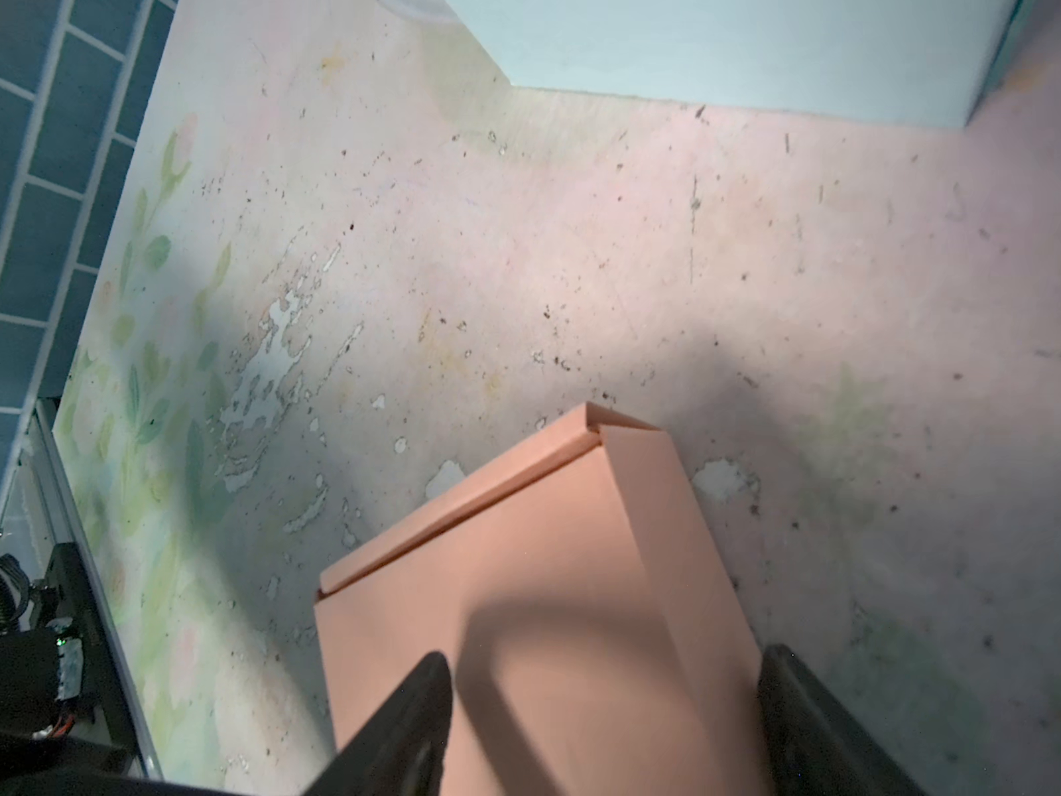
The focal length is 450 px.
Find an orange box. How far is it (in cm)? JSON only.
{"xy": [554, 573], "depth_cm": 9.0}
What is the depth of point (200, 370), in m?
0.283
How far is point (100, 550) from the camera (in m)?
0.339
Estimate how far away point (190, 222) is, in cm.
31.5
